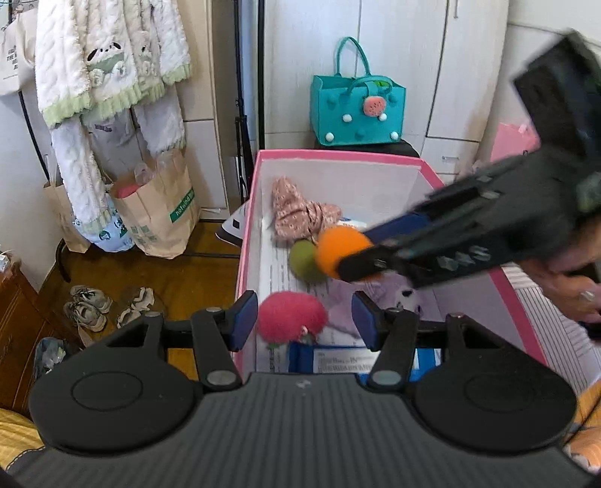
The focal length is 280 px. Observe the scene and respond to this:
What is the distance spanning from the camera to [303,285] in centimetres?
30.0

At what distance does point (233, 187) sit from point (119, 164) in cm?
58.3

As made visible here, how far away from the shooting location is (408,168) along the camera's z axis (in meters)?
0.325

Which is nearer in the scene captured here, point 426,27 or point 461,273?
point 461,273

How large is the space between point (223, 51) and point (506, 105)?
123.8 centimetres

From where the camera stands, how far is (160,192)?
0.861m

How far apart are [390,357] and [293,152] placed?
0.892ft

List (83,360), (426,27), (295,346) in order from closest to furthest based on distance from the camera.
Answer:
1. (83,360)
2. (295,346)
3. (426,27)

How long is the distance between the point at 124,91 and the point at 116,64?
0.080m

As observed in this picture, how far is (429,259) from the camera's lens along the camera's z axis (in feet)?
0.375

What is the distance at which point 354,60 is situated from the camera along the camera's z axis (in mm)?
844

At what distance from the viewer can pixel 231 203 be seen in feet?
4.401

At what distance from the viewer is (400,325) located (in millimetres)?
94

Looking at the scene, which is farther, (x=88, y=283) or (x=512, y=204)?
(x=88, y=283)

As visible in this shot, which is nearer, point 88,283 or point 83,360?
point 83,360

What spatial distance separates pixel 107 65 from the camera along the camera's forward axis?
471 millimetres

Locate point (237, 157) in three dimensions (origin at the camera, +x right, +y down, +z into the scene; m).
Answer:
(-0.312, -0.359, 1.293)

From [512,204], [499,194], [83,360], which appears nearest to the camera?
[83,360]

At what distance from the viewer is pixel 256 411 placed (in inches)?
1.81

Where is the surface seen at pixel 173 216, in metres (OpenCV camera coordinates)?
(-0.461, -0.058, 0.927)

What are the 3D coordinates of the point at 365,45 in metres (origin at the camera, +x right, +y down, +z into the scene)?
(0.221, -0.654, 0.810)

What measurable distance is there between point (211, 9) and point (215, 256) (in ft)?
3.316

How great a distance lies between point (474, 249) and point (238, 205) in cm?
140.0
